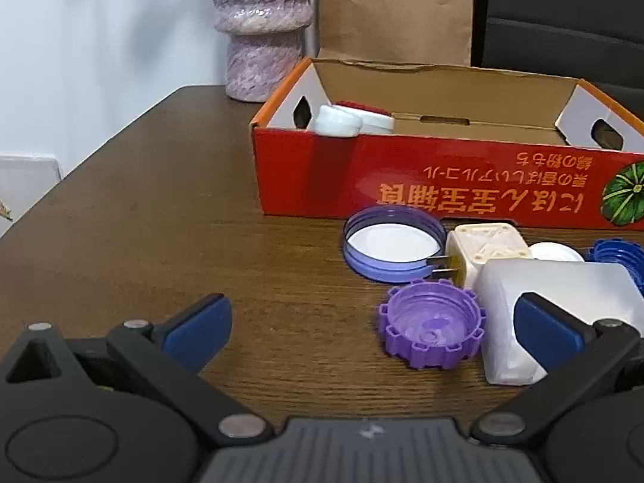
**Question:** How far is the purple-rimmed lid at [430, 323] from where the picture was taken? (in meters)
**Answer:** About 0.214 m from the camera.

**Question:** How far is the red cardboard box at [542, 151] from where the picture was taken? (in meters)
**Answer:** About 0.289 m from the camera.

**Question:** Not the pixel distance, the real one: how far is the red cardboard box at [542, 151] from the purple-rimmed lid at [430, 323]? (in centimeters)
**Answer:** My estimate is 14.8 cm.

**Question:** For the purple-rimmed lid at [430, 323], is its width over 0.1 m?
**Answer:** no

